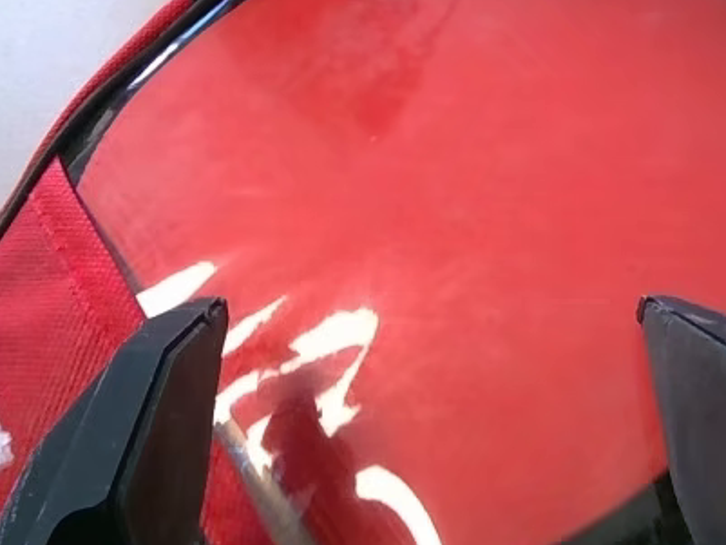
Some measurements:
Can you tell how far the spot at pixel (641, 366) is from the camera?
About 128 mm
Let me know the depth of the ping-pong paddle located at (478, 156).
About 154 mm
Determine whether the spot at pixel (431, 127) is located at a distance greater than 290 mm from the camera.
Nope
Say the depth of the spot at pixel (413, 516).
About 125 mm
